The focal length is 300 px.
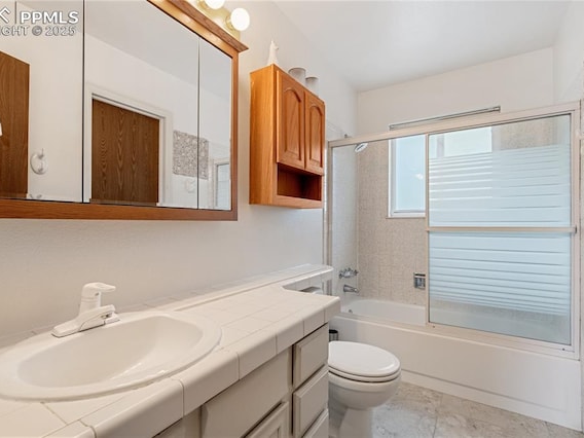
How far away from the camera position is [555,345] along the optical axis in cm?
190

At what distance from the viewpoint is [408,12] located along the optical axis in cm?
206

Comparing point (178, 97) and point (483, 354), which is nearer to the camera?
point (178, 97)

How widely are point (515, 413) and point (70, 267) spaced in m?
2.51

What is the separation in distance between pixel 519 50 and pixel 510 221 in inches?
60.8

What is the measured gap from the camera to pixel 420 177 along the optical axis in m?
2.94

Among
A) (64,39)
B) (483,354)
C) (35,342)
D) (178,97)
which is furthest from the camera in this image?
(483,354)

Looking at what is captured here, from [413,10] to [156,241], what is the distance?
2.16m

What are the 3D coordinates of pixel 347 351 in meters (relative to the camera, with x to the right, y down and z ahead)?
(0.31, 0.74, 1.73)

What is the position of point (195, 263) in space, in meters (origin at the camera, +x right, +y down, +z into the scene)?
(-0.44, 0.21, 1.38)

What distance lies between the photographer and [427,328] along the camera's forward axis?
2.24 meters

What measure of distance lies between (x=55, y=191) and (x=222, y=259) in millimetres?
815

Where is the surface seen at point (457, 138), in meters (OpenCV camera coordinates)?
(1.20, -0.59, 2.28)

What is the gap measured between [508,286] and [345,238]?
1291 mm

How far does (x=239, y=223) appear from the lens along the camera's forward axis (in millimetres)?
1658

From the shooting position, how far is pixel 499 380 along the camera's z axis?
1978 millimetres

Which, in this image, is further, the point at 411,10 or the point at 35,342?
the point at 411,10

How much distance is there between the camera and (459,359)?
2.09m

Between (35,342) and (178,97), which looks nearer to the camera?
(35,342)

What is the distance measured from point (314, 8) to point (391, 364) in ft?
7.20

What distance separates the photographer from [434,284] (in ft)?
7.51

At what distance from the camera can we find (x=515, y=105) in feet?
8.72

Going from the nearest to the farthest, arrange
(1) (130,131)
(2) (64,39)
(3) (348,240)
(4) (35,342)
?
(4) (35,342)
(2) (64,39)
(1) (130,131)
(3) (348,240)
